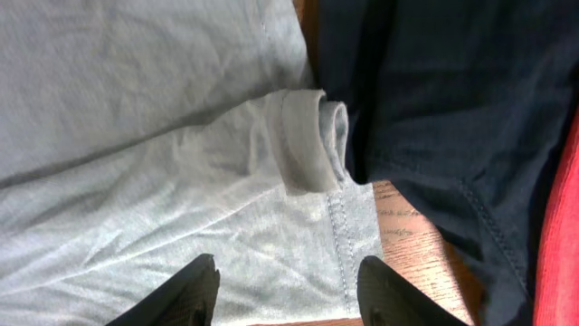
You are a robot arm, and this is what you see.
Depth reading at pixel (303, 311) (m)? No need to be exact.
around 0.16 metres

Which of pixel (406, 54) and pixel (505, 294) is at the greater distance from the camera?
pixel (505, 294)

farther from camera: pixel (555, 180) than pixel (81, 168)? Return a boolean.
false

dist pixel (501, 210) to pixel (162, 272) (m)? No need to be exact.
around 0.17 metres

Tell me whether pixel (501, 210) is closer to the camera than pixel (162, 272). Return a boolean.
true

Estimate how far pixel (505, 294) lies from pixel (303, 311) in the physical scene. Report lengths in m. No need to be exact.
around 0.10 metres

